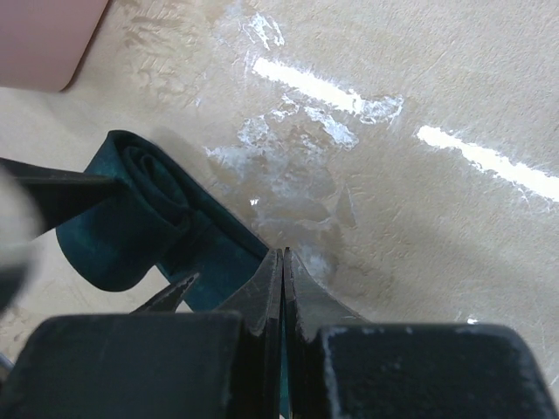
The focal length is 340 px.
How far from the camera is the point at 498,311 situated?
16.3 centimetres

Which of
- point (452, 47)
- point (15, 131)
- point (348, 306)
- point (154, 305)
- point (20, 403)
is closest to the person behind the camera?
point (20, 403)

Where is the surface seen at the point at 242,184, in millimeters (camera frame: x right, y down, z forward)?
(-26, -18, 207)

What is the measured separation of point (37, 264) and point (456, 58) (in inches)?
13.40

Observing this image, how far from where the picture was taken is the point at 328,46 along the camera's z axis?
7.03 inches

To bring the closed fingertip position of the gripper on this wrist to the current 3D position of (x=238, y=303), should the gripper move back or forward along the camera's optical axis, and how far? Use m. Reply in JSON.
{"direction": "back", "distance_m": 0.063}

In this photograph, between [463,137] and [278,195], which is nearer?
[463,137]

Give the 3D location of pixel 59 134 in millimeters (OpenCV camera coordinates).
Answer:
(-174, -61, 261)

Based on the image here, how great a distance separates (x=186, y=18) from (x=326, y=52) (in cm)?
9.4

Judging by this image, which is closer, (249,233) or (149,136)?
(249,233)

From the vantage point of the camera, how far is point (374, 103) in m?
0.17

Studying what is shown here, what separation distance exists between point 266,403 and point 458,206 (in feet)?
0.45

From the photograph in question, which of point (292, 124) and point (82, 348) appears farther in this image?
point (292, 124)

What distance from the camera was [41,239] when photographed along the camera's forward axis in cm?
28.4

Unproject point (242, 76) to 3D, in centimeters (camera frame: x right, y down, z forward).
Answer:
(-2.6, -8.0, 19.9)

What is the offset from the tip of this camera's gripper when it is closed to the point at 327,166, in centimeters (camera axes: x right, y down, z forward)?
(2.4, -4.4, 3.7)

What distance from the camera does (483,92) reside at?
0.15 metres

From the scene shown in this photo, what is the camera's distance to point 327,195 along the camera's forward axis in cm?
18.8

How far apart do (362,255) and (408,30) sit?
0.11 metres

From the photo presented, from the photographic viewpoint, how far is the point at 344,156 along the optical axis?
182mm

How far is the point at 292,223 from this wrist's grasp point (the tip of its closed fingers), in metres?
0.05

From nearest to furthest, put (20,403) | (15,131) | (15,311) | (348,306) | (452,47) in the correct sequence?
(20,403), (452,47), (348,306), (15,131), (15,311)

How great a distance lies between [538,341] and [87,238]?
227 millimetres

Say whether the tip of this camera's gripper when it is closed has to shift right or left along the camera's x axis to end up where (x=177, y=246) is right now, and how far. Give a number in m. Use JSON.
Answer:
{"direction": "left", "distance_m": 0.065}

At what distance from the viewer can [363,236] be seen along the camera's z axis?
183 millimetres

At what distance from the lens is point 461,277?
0.17m

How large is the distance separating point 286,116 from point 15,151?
243 millimetres
